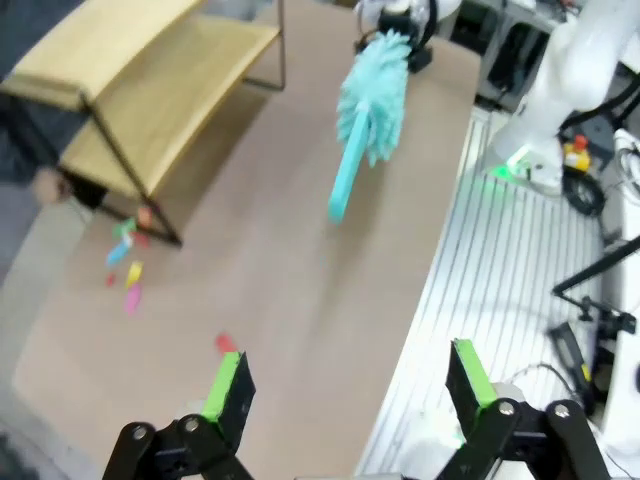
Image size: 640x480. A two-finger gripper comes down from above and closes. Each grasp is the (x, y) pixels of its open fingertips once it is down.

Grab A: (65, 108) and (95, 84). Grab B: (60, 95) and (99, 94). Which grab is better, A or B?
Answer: A

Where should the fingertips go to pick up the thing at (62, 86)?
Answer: [[59, 111], [90, 75]]

